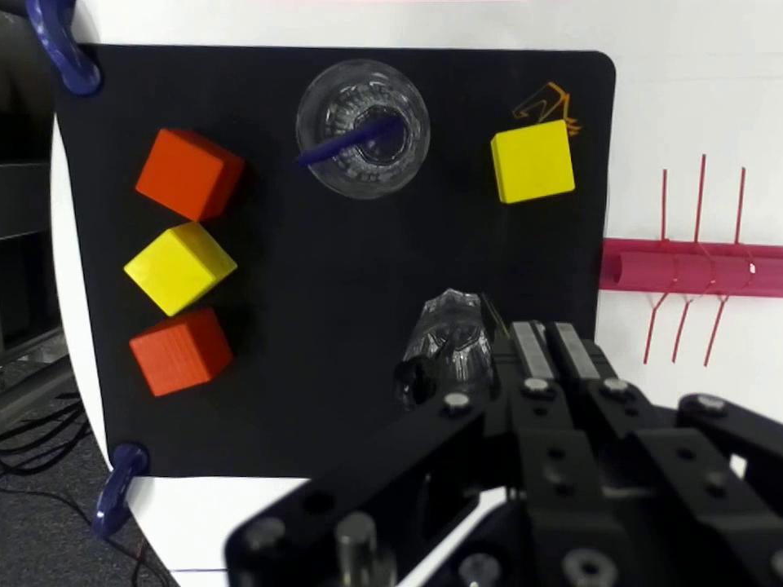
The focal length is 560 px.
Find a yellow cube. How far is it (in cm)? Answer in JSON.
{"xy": [183, 263], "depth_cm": 41.5}
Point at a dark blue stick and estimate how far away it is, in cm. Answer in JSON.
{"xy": [393, 123], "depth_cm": 41.3}
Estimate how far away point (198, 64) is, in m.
0.43
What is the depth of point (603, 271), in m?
0.46
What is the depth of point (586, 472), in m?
0.09
